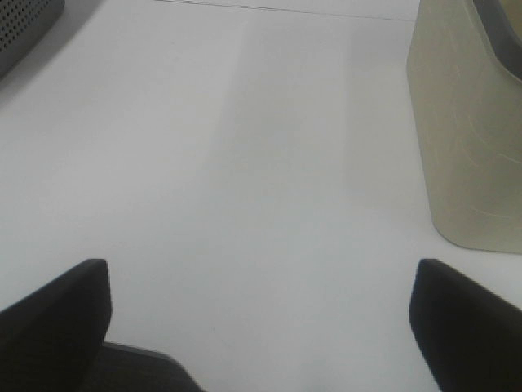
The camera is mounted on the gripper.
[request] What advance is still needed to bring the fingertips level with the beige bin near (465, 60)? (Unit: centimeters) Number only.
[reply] 24.4
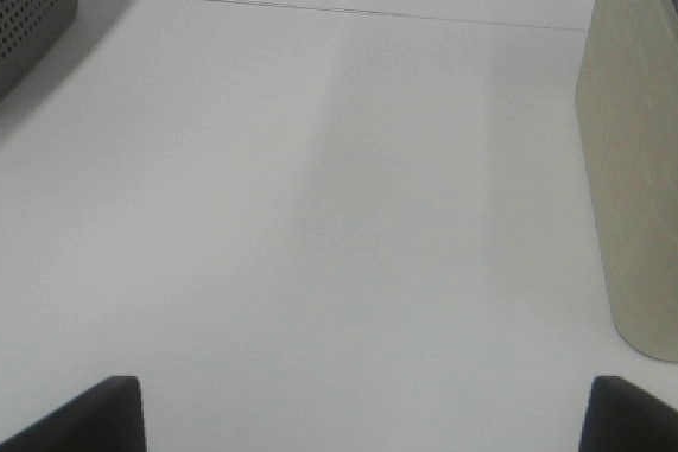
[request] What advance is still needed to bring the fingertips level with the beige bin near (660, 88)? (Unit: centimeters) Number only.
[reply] 24.3
